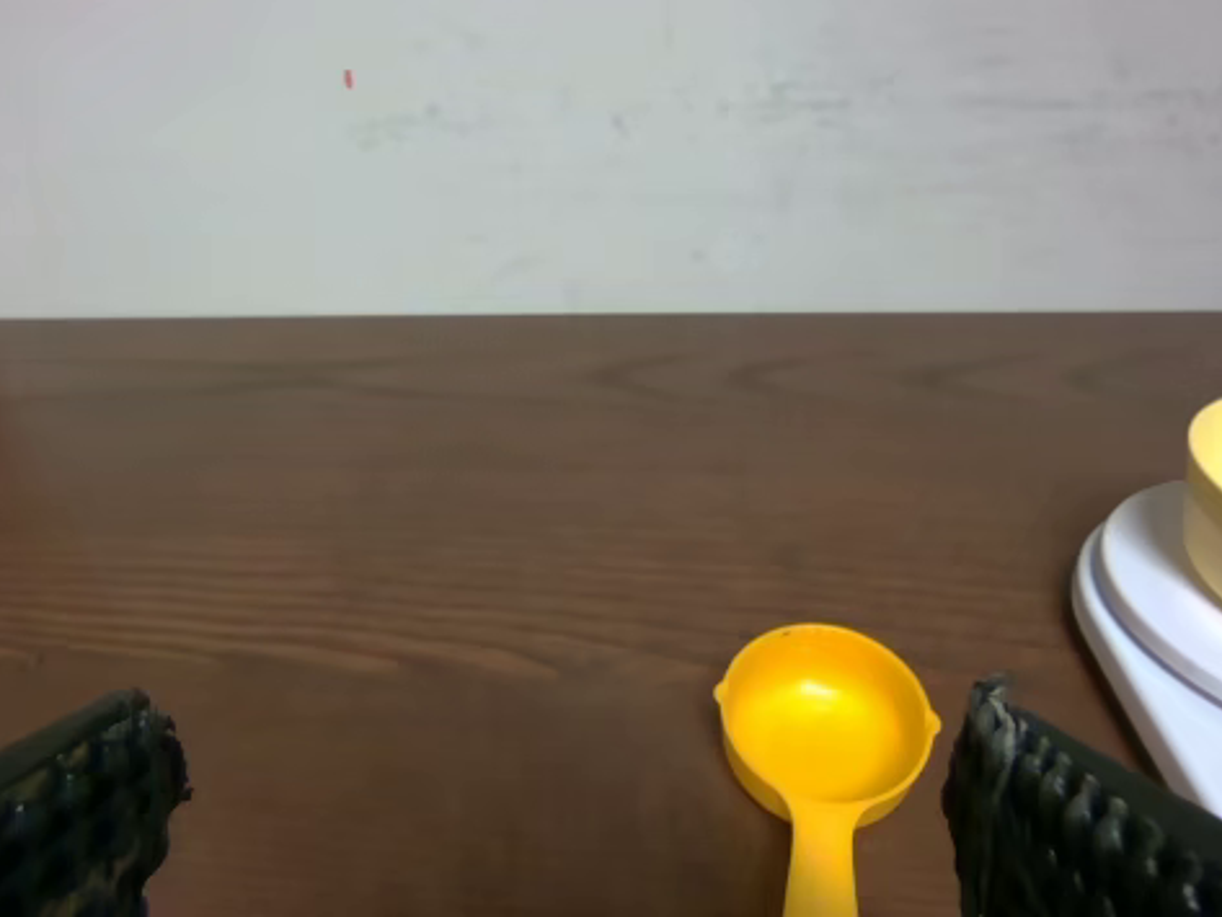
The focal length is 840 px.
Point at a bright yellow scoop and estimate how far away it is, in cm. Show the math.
Pixel: (830, 721)
Endpoints: (752, 795), (939, 727)
Size in pixels = √((939 - 752)² + (795 - 727)²) = 199 px
Actual size ≈ 6.0 cm
Depth = focal length · actual size / size in pixels = 840 · 6.0 / 199 = 25.3 cm
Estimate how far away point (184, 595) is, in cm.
36.8
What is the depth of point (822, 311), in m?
0.59
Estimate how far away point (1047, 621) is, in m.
0.33
